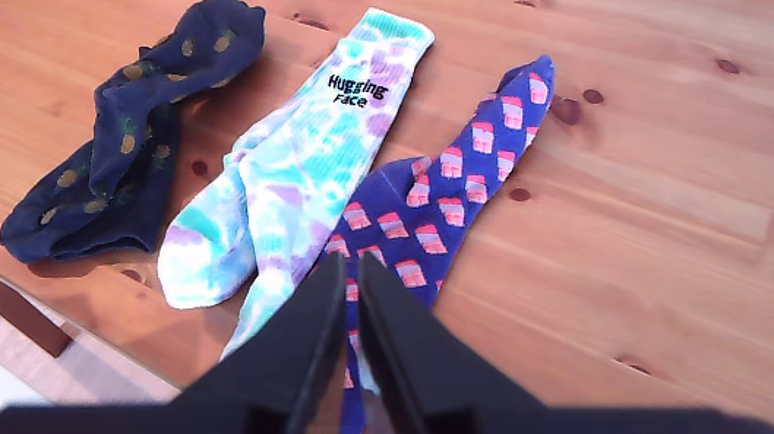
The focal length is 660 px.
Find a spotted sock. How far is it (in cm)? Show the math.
Position in the image: (410, 214)
Endpoints: (350, 199), (452, 259)
Size in pixels = √((452 - 350)² + (259 - 199)²) = 118 px
Actual size ≈ 8.3 cm
Depth = focal length × actual size / size in pixels = 660 × 8.3 / 118 = 46.4 cm
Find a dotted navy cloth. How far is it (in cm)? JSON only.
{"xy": [101, 202], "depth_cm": 48.4}
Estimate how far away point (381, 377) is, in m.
0.100
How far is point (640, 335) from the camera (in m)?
0.394
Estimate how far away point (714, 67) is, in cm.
51.2
